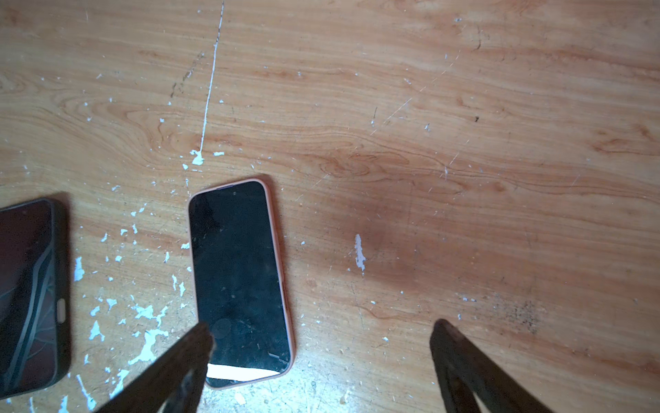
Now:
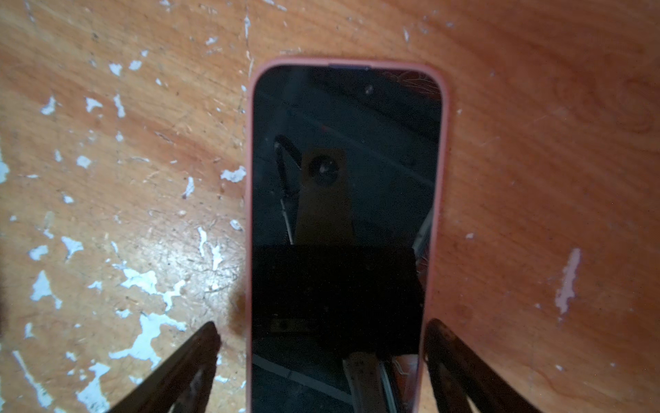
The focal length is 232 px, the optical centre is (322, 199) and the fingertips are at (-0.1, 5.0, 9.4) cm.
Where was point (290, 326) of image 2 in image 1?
[219, 313]
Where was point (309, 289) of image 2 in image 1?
[225, 290]
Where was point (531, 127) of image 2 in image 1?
[316, 186]
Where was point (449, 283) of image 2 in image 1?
[300, 270]
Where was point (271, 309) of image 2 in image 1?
[207, 308]
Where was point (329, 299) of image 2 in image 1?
[235, 293]
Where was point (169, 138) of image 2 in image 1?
[157, 236]
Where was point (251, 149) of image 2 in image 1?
[190, 230]
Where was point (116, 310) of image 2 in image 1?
[132, 333]
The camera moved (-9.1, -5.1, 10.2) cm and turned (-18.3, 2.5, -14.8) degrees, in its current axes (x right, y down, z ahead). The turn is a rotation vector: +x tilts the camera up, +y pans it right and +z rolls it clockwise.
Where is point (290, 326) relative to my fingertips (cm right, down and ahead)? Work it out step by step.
Match in image 1: (219, 313)
Lens distortion: small
Corrected for the turn = (219, 313) rotated by (18.3, -2.5, 14.8) degrees = (200, 205)
Shift in y = 205 - 326 = -121 px
Pixels from centre = 205 - 199 = 6 px
Depth = (focal length * move down - pixels from centre * move ahead) / shift = (232 * (-5.1) - 6 * 10.2) / (-121) = (-1183.2 - 61.2) / (-121) = -1244.4 / (-121) = 10.3 cm
Right of the camera: about -1.4 cm
Down from the camera: about 5.3 cm
From the fingertips = (right, down, depth) - fingertips = (-1.4, 5.3, 10.3) - (-0.1, 5.0, 9.4) = (-1.3, 0.3, 0.9) cm
Would the fingertips close on that exact spot? maybe
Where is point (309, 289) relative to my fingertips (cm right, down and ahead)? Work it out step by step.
Match in image 1: (225, 290)
Lens distortion: small
Corrected for the turn = (225, 290) rotated by (18.3, -2.5, 14.8) degrees = (208, 186)
Shift in y = 186 - 289 = -103 px
Pixels from centre = 186 - 199 = -13 px
Depth = (focal length * move down - pixels from centre * move ahead) / shift = (232 * (-5.1) - (-13) * 10.2) / (-103) = (-1183.2 - (-132.6)) / (-103) = -1050.6 / (-103) = 10.2 cm
Right of the camera: about -0.6 cm
Down from the camera: about 3.7 cm
From the fingertips = (right, down, depth) - fingertips = (-0.6, 3.7, 10.2) - (-0.1, 5.0, 9.4) = (-0.5, -1.3, 0.8) cm
Would the fingertips close on that exact spot? maybe
